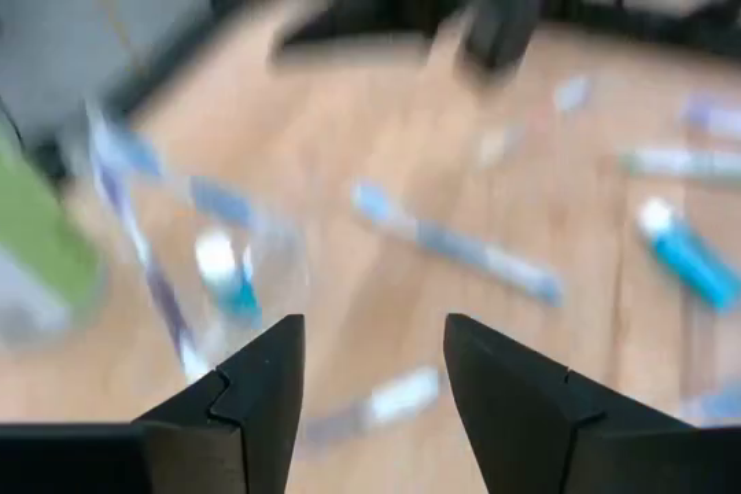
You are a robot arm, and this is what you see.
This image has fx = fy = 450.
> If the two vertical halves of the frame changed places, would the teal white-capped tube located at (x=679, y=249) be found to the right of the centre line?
no
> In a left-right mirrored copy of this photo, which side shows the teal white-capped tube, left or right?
left
